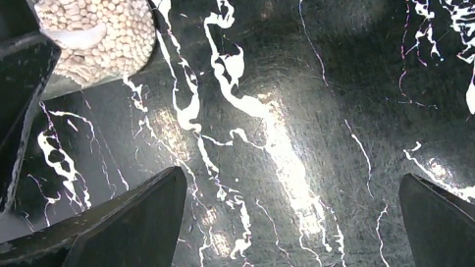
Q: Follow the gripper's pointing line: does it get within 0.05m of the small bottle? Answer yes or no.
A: No
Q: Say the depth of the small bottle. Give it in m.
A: Measured from the camera, the small bottle is 0.196m away.
